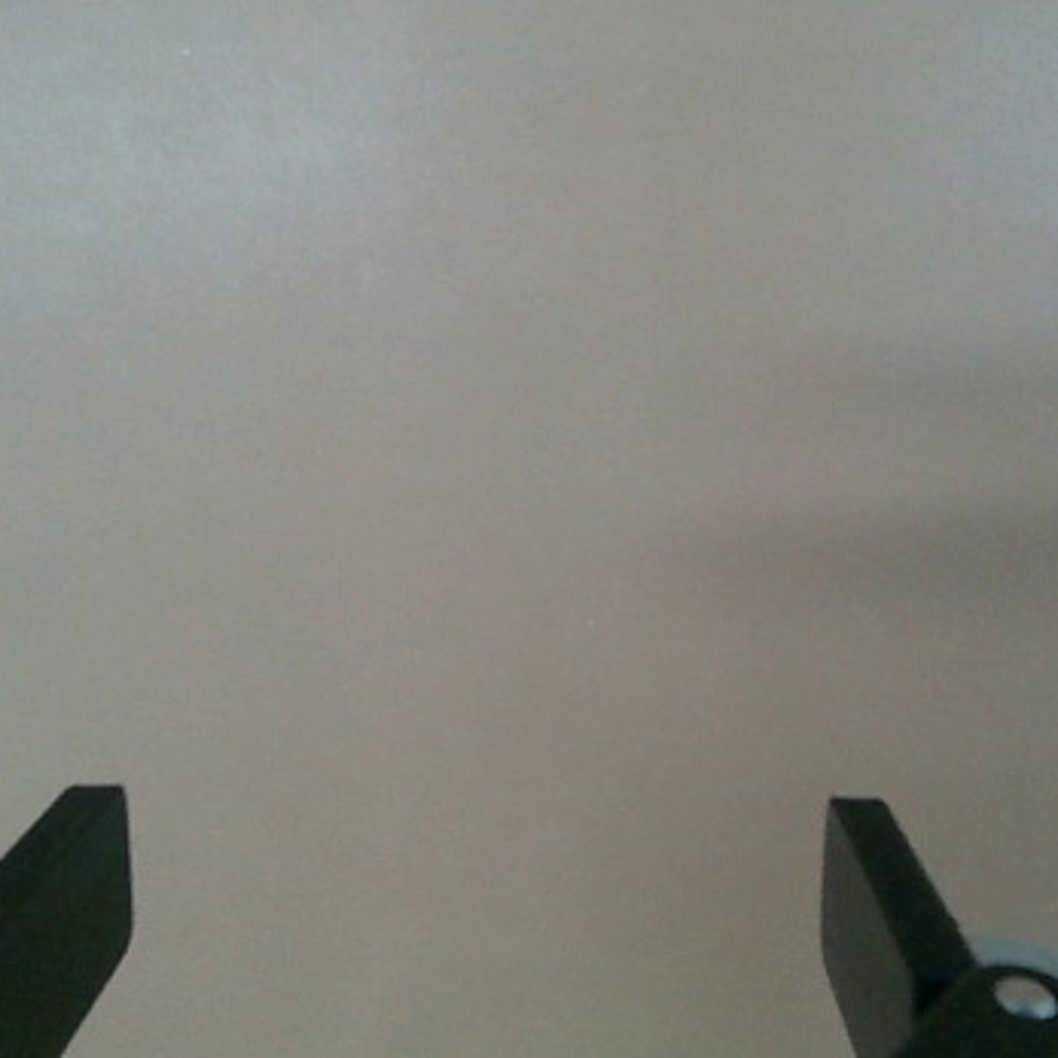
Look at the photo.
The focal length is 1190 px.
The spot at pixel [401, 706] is 0.0cm above the table.
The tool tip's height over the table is 43.0cm.
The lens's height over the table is 58.3cm.
